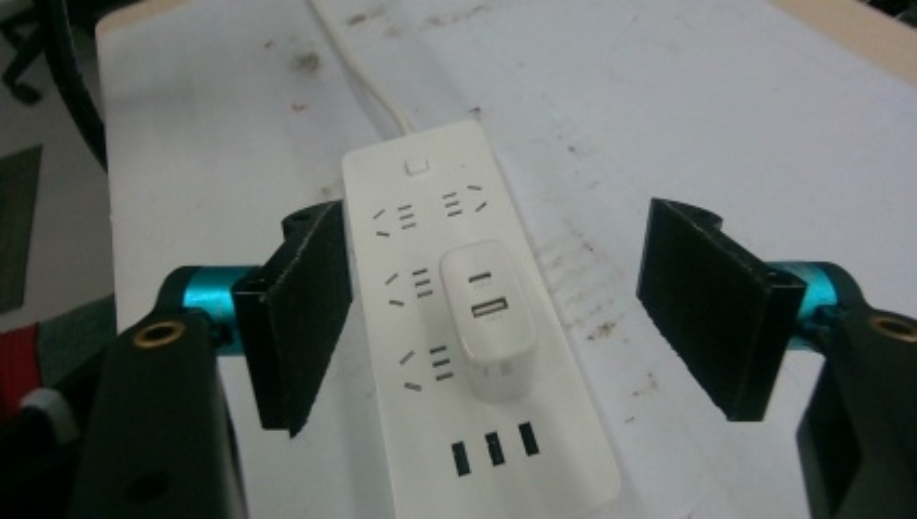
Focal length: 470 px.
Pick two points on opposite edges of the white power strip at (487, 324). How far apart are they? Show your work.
True size ~ 8.5 cm
Opposite edges: (370, 344), (554, 313)
Size in pixels = sqrt((554 - 370)**2 + (344 - 313)**2) = 187 px
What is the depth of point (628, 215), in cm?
27.1
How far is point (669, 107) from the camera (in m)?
0.312
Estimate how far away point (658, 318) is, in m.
0.114
